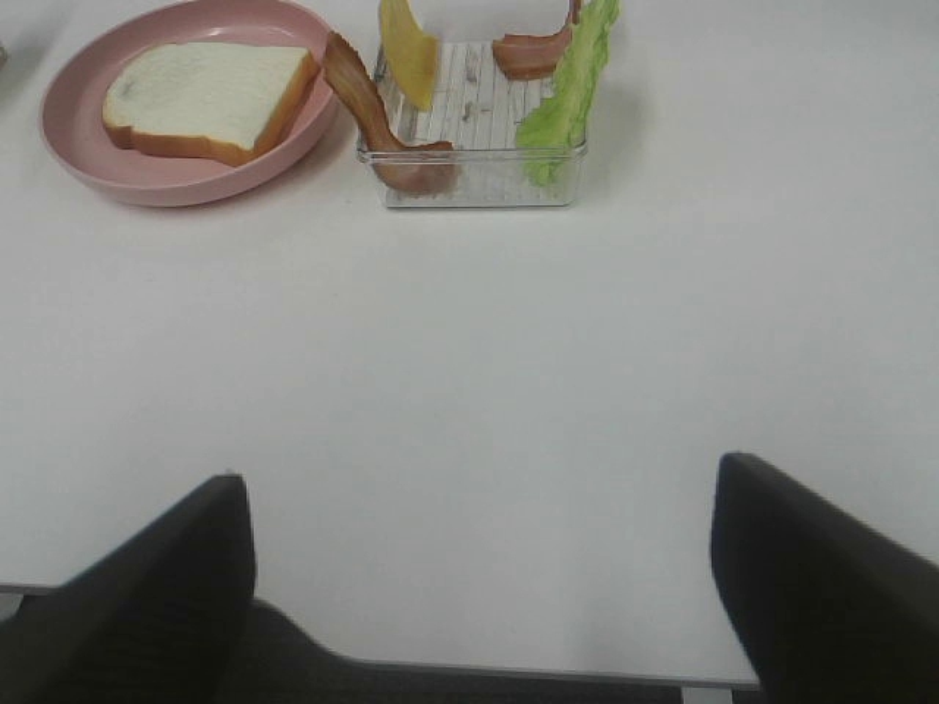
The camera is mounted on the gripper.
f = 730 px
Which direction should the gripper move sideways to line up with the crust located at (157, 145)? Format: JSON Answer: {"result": "left"}
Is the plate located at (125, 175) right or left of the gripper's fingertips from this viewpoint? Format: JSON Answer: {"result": "left"}
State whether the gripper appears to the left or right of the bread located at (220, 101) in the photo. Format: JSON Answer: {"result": "right"}
